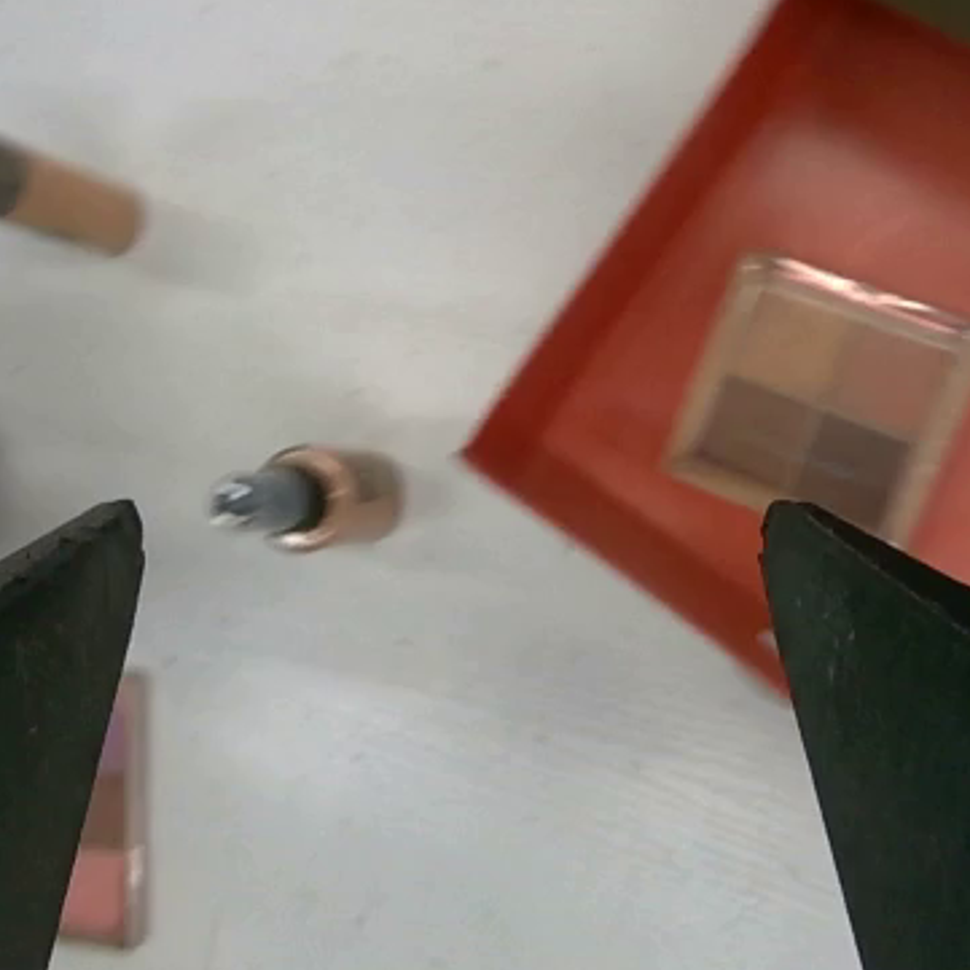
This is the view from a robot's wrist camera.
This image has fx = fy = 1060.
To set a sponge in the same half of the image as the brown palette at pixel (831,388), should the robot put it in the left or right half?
Right.

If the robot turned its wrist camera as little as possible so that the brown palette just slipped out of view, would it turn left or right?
Left.

